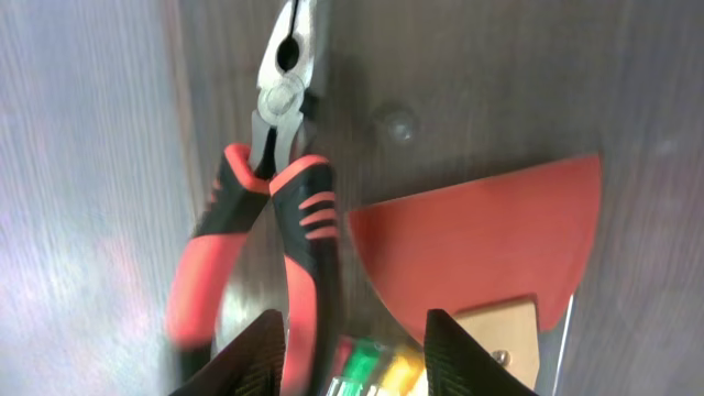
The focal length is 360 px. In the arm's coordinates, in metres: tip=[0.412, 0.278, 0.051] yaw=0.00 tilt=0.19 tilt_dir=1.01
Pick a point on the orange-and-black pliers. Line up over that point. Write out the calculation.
Orange-and-black pliers: pixel (265, 172)
Going straight down, the gripper lands at: (335, 245)
Gap right in the image ≈ -0.025 m
Gap up in the image ≈ 0.034 m
Image right, in the arm's axes = (cos(yaw), sin(yaw)) = (cos(0.00), sin(0.00)) = (1.000, 0.000)
Image up, in the arm's axes = (-sin(yaw), cos(yaw)) = (0.000, 1.000)
Move = gap right · image right + gap up · image up = -0.025 · (1.000, 0.000) + 0.034 · (0.000, 1.000) = (-0.025, 0.034) m
Target = tip + move = (0.412, 0.278) + (-0.025, 0.034) = (0.387, 0.312) m
Distance to move = √((-0.025)² + 0.034²) = 0.042 m
Lined up already (within 0.02 m)? 0.042 ≥ 0.02, so no
